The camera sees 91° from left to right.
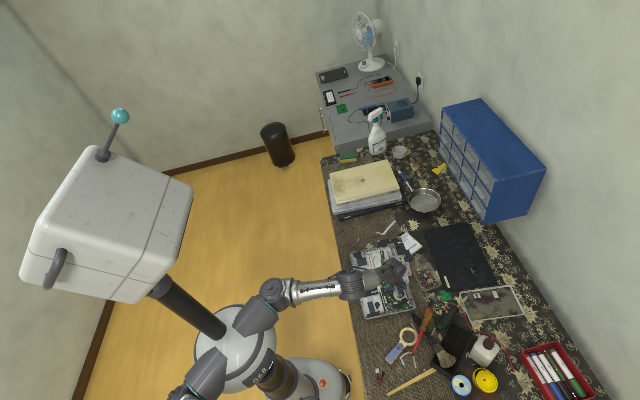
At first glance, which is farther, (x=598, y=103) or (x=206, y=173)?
(x=206, y=173)

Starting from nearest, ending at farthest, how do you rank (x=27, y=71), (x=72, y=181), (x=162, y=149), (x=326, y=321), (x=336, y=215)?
(x=72, y=181) < (x=336, y=215) < (x=326, y=321) < (x=27, y=71) < (x=162, y=149)

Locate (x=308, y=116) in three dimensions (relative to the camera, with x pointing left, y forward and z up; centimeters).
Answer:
(11.4, 310.3, 82.4)

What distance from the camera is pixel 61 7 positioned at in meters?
2.21

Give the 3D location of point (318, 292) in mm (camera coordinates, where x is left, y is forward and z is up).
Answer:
(5, 960, -283)

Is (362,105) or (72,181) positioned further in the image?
(362,105)

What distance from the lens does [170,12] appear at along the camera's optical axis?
2.32 meters

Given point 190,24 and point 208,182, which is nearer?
point 190,24

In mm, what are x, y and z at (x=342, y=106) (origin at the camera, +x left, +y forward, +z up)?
(-156, 2182, 649)

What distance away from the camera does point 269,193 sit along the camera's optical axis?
114.44 inches

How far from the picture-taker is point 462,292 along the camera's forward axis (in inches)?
47.54

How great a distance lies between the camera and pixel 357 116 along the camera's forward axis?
6.801 ft

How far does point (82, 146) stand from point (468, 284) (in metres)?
2.91

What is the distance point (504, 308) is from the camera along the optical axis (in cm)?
114.1

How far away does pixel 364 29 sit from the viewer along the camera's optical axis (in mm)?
2254

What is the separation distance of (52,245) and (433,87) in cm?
180.9

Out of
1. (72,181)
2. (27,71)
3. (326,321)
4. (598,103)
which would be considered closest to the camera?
(72,181)

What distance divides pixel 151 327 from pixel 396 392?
1919mm

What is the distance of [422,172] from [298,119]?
1.76 metres

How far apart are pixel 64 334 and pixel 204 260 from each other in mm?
956

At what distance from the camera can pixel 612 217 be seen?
0.79m

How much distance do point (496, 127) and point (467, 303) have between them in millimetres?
659

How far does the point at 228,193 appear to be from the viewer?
3.03 meters
